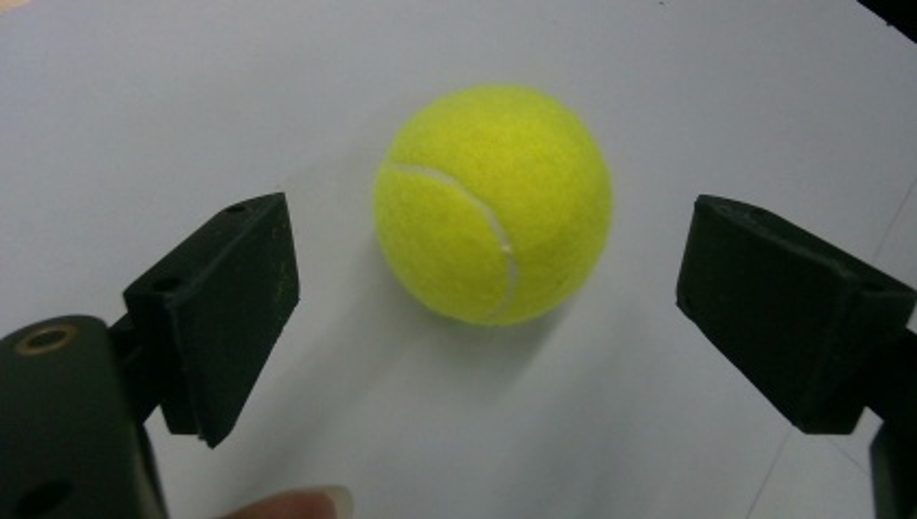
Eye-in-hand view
the tennis ball span across = 6 centimetres.
